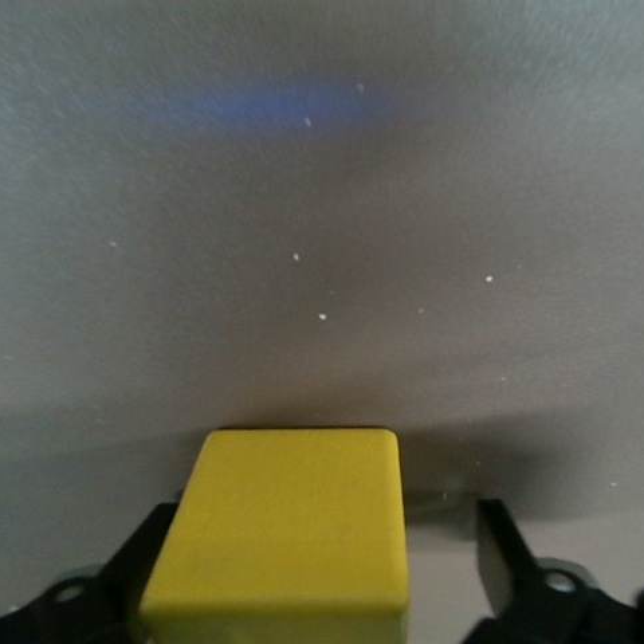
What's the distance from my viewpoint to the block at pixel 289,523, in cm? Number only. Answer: 11.5
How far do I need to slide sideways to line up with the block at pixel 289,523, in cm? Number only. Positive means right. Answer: -0.7
